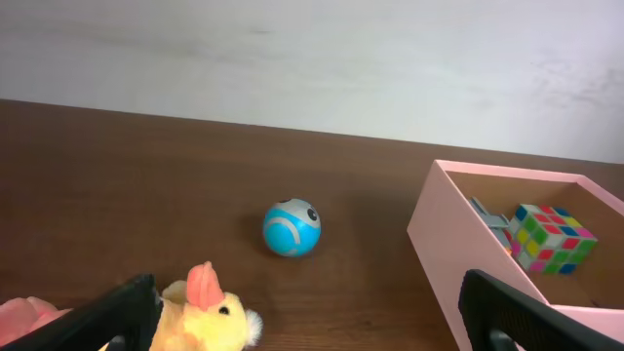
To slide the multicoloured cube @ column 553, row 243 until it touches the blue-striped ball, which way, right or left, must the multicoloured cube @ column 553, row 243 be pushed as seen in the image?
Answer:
left
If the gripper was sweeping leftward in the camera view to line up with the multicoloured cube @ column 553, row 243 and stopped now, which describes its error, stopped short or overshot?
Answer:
overshot
